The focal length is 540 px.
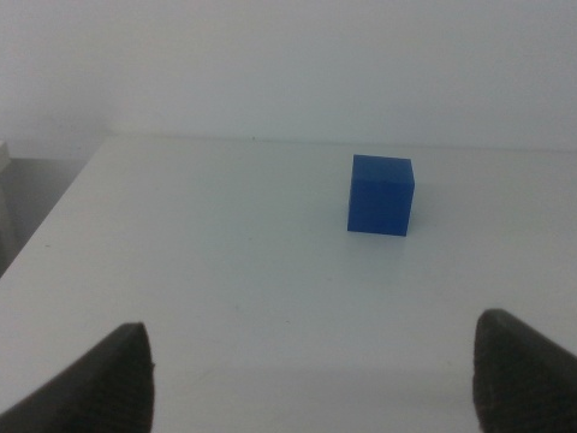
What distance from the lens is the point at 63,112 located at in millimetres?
638

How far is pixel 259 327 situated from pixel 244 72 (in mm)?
335

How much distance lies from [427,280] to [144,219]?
24.9 cm

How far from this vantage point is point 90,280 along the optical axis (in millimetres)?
409

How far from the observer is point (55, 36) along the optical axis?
59.4cm

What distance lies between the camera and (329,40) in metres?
0.582

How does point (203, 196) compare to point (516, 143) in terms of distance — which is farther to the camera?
point (516, 143)

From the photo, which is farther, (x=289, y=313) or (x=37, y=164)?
(x=37, y=164)

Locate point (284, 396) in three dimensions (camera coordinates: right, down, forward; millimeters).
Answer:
(-2, 104, 315)

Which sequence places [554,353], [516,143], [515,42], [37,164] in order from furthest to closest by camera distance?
[37,164] → [516,143] → [515,42] → [554,353]

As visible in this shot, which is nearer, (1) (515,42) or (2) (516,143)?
(1) (515,42)

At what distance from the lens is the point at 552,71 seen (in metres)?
0.587

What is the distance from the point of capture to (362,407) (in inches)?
12.17

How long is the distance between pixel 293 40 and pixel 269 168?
0.460ft

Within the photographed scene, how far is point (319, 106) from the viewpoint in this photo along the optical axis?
0.619m

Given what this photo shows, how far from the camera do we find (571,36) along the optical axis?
56.7cm

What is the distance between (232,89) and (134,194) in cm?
17.2

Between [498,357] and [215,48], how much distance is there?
54.4 cm

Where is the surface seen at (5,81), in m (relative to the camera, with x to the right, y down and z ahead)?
(-0.316, -0.151, 0.623)

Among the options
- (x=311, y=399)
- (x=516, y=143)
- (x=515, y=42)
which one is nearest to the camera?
(x=311, y=399)

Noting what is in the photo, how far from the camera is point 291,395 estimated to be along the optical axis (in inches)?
12.44

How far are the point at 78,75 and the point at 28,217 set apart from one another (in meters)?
0.212

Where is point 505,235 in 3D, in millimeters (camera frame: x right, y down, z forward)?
(190, 16, 470)
